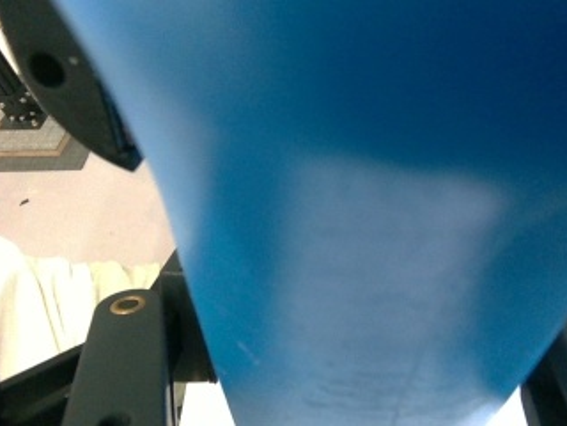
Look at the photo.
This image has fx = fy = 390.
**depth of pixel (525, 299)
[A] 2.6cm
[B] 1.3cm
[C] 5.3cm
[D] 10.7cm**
C

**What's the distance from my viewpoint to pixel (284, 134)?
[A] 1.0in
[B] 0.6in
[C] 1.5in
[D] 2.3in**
C

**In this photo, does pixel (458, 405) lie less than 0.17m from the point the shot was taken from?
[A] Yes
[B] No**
A

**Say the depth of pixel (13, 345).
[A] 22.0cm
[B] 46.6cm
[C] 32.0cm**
C

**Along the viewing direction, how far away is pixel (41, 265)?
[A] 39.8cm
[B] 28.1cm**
A

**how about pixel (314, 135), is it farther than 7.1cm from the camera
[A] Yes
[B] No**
B

